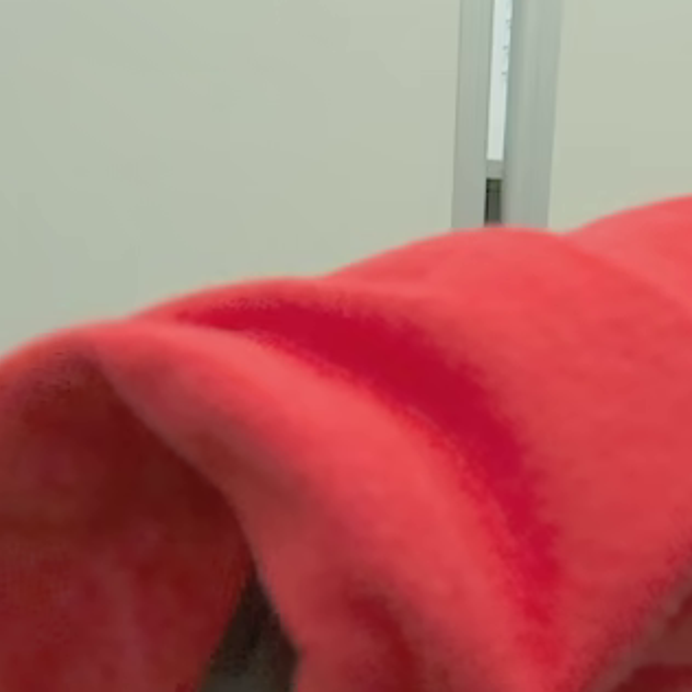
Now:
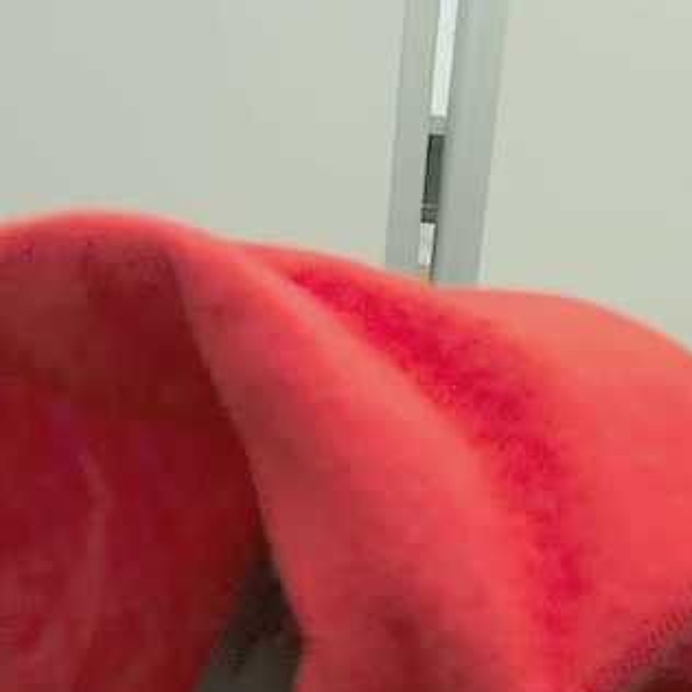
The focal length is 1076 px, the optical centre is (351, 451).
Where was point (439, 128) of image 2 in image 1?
[496, 172]
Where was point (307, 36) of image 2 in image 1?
[363, 86]
